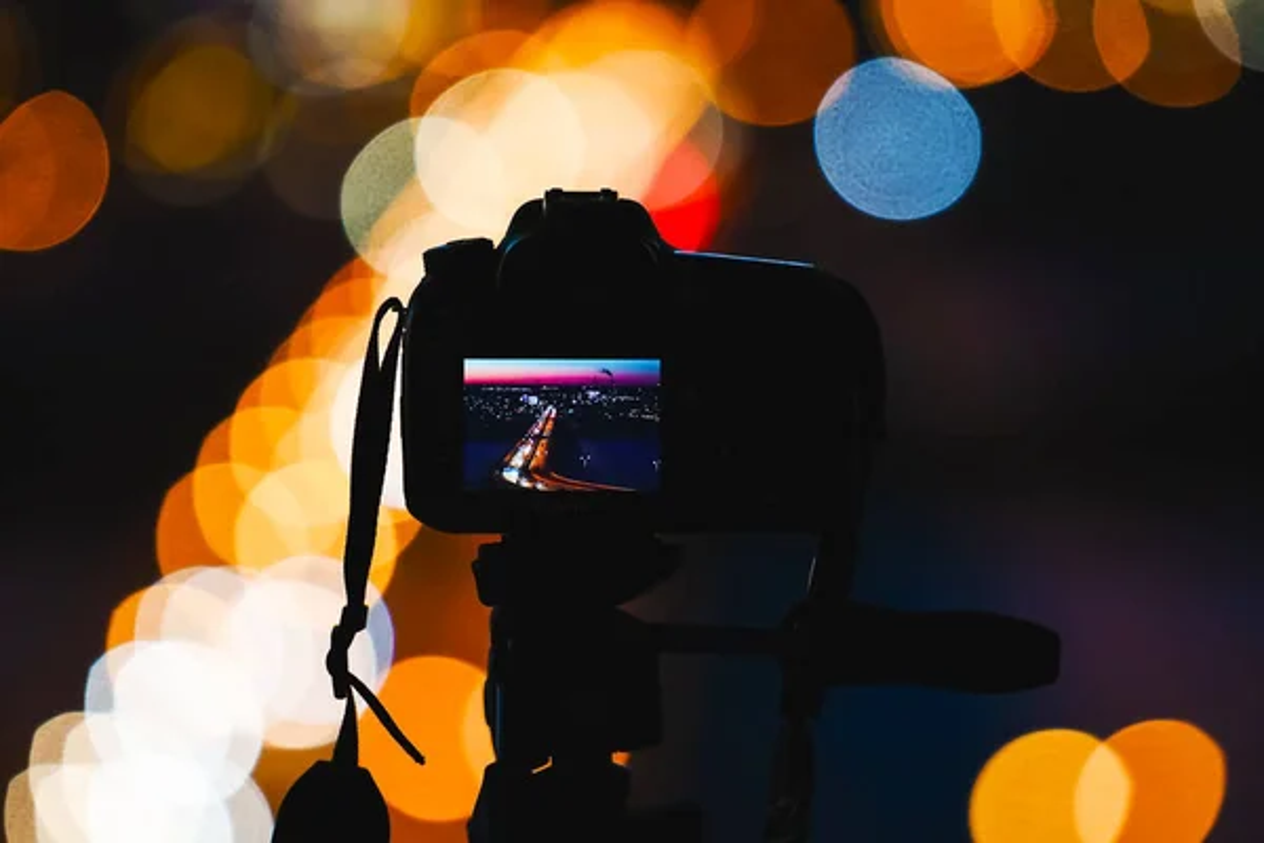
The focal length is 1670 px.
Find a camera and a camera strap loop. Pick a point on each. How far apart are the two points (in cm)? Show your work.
Camera: at (633, 380), depth ≈ 45.9 cm
Camera strap loop: at (367, 530), depth ≈ 46.5 cm
Gap in the image plane ≈ 8.5 cm
Depth gap = 46.5 - 45.9 = 0.6 cm
Straight-line distance = √(gap in the image plane² + depth gap²) = √(8.5² + 0.6²) = 8.5 cm
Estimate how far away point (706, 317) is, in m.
0.463
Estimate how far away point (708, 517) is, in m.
0.460
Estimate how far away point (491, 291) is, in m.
0.459
